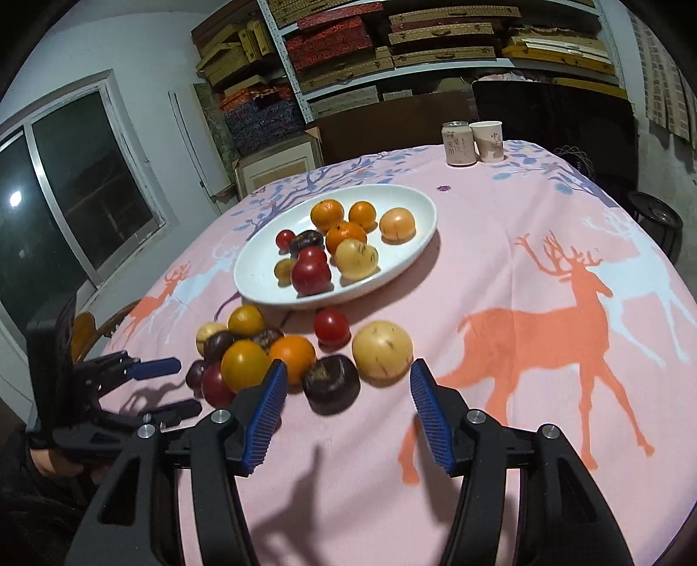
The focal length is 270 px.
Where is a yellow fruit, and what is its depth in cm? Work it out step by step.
Position in the image: (383, 350)
Opposite edges: (355, 362), (412, 341)
Apparent span = √((412 - 355)² + (362 - 341)²) = 61 px
Actual span ≈ 4.1 cm
Distance = focal length · actual span / apparent span = 270 · 4.1 / 61 = 18.1 cm
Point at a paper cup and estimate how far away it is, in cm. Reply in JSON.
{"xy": [488, 139], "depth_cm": 41.6}
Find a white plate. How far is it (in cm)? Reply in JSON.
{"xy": [418, 205], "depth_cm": 31.7}
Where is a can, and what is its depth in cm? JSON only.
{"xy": [458, 143], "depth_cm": 43.3}
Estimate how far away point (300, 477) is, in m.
0.14
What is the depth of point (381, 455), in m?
0.14
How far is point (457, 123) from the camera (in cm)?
42.8
